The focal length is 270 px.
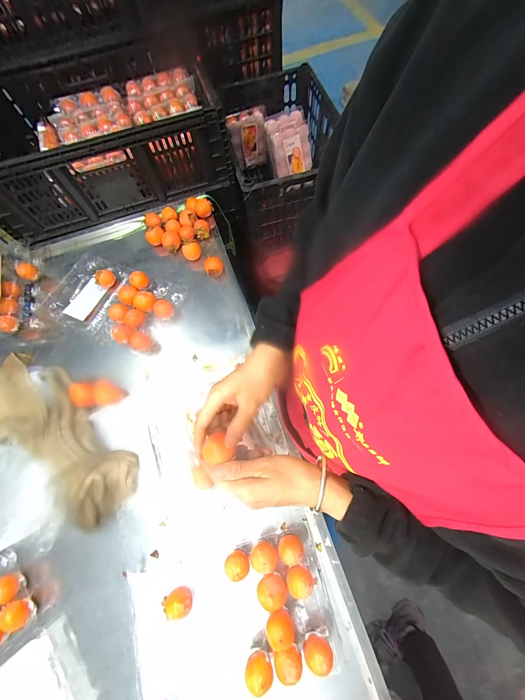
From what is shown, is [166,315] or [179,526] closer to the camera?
[179,526]

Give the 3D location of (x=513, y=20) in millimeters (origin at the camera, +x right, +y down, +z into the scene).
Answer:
(120, -158, 129)

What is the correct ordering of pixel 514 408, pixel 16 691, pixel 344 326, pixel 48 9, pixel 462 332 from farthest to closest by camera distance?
pixel 48 9 > pixel 16 691 > pixel 344 326 > pixel 462 332 > pixel 514 408

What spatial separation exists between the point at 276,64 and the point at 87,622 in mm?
1892

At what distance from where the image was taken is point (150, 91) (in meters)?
0.73

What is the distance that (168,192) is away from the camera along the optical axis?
716 mm

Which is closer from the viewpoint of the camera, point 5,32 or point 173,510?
point 173,510

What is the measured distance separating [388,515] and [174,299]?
1.913 ft

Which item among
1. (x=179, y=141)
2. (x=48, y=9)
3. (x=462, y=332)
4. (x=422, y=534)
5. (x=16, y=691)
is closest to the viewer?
(x=462, y=332)

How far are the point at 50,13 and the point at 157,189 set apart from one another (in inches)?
22.43

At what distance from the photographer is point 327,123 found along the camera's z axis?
33.88 inches

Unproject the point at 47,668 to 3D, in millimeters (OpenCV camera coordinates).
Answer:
(-353, 521, 441)

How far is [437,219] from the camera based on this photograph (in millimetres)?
159

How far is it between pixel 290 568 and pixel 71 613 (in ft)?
1.32

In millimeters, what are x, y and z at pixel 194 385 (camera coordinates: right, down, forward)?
(-151, 79, 597)

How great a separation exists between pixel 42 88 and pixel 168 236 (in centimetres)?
55.2

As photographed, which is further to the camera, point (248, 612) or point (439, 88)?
point (248, 612)

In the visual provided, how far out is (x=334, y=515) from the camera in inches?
11.85

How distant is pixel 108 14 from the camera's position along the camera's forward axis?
0.75 metres

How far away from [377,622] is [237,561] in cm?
103.3

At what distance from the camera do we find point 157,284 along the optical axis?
65.4cm

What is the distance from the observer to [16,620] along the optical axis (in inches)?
17.42

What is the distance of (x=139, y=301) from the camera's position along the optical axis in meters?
0.59
